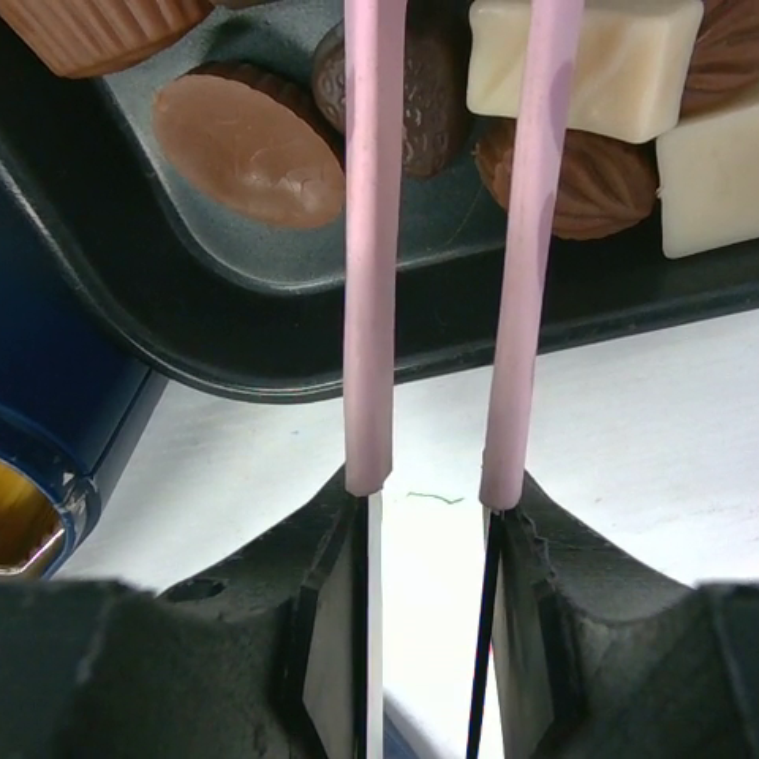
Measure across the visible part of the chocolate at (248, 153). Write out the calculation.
Physical size ≈ 2.5 cm
Edge pixels: (224, 203), (285, 81)
Apparent size = √((285 - 224)² + (203 - 81)²) = 136 px
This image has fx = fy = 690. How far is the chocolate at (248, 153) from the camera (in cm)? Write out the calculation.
Depth = focal length × physical size / apparent size = 690 × 2.5 / 136 = 12.7 cm
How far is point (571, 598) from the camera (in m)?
0.068
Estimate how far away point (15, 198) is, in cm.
12.3
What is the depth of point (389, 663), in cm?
26.9
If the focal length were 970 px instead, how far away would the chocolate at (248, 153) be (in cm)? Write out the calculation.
Depth = focal length × physical size / apparent size = 970 × 2.5 / 136 = 17.8 cm
